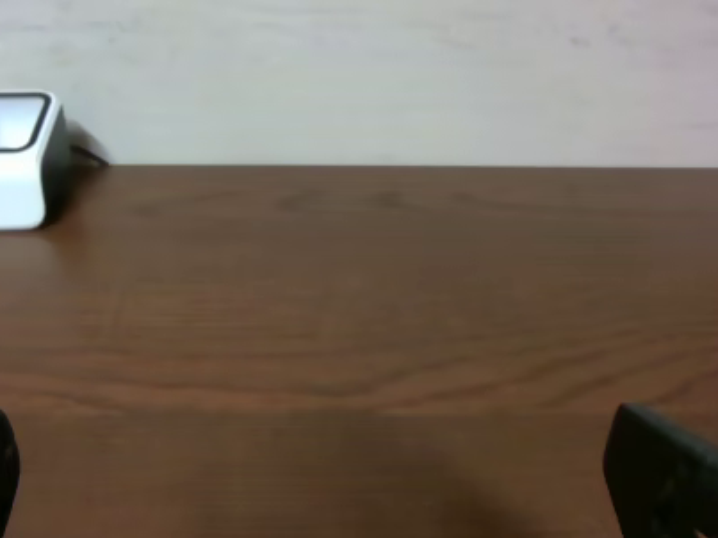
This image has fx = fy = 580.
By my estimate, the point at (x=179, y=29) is 521 millimetres from the camera.
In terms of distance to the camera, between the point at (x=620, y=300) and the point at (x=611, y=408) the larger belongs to the point at (x=620, y=300).
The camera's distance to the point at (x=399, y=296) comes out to 416 millimetres.
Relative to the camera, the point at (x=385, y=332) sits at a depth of 382 millimetres.
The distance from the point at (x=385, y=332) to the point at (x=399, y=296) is 42 millimetres.
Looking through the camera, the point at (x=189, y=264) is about 431 millimetres away.
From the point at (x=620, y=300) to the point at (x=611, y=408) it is 118 millimetres.
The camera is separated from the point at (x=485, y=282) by 440 millimetres.
